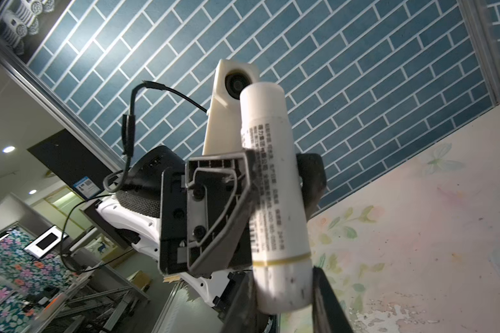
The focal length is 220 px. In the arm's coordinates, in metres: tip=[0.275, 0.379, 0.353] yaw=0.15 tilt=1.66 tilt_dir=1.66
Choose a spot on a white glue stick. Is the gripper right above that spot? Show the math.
White glue stick: at (269, 171)
Where the gripper would land: (280, 280)
Offset right in the picture ≈ 0.020 m (as if seen from straight overhead; perspective puts the point's pixel left of the landing spot)
Offset up in the picture ≈ 0.012 m
Picture right, in the arm's axes = (cos(yaw), sin(yaw)) = (cos(0.15), sin(0.15)) = (0.989, 0.149)
Picture up, in the arm's axes = (-sin(yaw), cos(yaw)) = (-0.149, 0.989)
Move = offset right · picture right + offset up · picture up = 0.020 · (0.989, 0.149) + 0.012 · (-0.149, 0.989) = (0.018, 0.015) m
New position = tip + move = (0.275, 0.379) + (0.018, 0.015) = (0.293, 0.394) m
Length of the move = √(0.018² + 0.015²) = 0.023 m
Lined up (within 0.02 m)? 0.023 ≥ 0.02, so no
